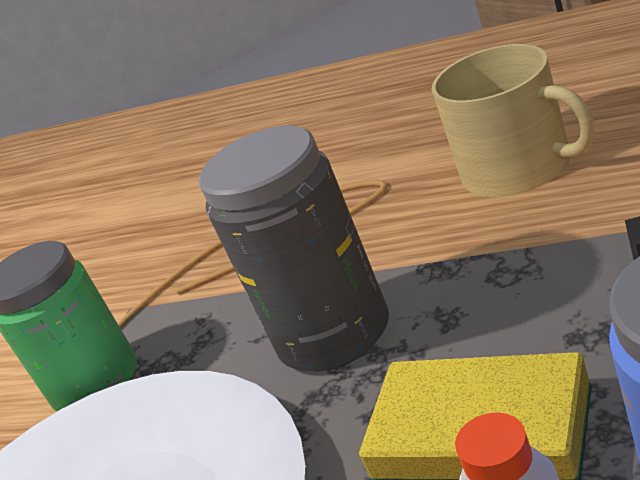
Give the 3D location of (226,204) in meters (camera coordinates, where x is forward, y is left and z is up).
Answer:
(0.560, 0.055, 0.021)

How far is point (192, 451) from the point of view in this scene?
23.53 inches

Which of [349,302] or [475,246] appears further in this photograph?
[475,246]

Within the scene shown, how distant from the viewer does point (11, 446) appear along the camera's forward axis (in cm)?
64.0

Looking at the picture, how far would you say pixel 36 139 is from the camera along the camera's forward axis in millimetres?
1222

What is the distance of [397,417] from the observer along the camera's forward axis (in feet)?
1.721

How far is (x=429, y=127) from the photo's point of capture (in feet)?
2.824

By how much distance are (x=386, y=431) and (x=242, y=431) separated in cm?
10.7

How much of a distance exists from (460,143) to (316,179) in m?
0.188

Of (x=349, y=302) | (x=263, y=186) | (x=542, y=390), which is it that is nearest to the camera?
(x=542, y=390)

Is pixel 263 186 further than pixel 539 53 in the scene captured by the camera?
No

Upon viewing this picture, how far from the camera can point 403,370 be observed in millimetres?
555

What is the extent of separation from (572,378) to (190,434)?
0.247m

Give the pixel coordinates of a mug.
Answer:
(510,122)

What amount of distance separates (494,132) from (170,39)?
3.203m

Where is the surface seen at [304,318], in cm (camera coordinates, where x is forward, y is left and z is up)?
(59.4, 1.0, -4.9)

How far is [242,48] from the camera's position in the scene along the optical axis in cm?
386.5

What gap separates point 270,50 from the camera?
3.824 metres

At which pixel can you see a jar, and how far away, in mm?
(61, 325), 640 mm
